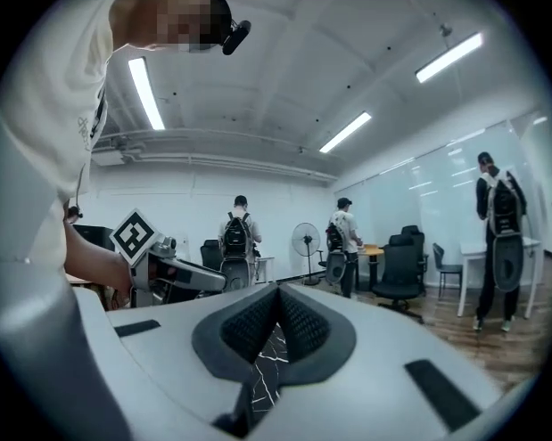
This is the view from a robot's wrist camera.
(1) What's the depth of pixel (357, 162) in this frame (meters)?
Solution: 3.010
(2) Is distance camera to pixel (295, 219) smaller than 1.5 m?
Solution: no
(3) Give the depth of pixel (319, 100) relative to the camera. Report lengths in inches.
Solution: 82.6
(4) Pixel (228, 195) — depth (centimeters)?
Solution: 296.3
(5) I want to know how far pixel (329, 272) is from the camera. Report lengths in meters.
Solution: 1.858
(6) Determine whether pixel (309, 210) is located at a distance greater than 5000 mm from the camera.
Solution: no
